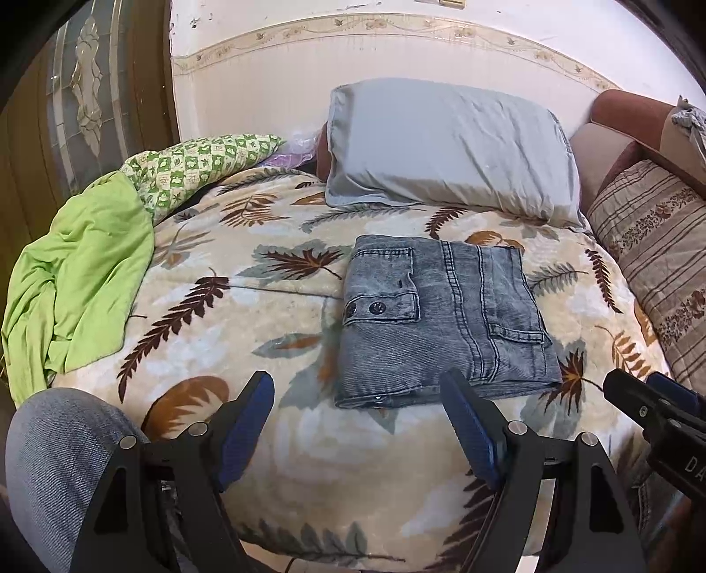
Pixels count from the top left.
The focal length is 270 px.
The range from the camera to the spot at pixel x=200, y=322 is 32 centimetres.
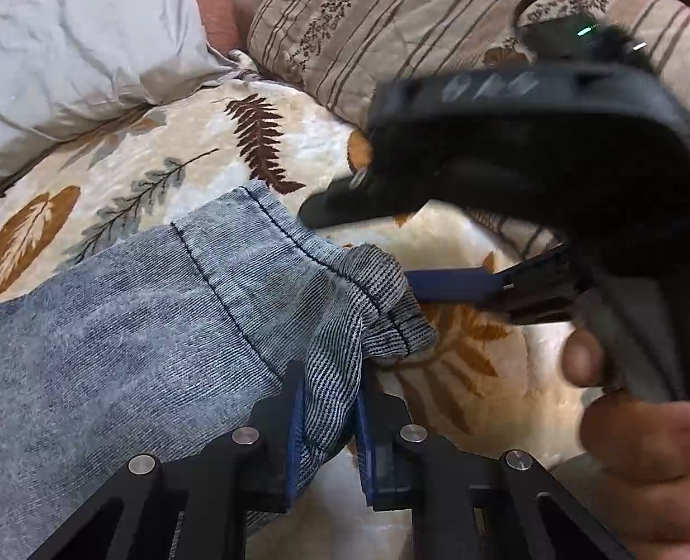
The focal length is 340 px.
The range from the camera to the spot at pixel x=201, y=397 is 13 centimetres.
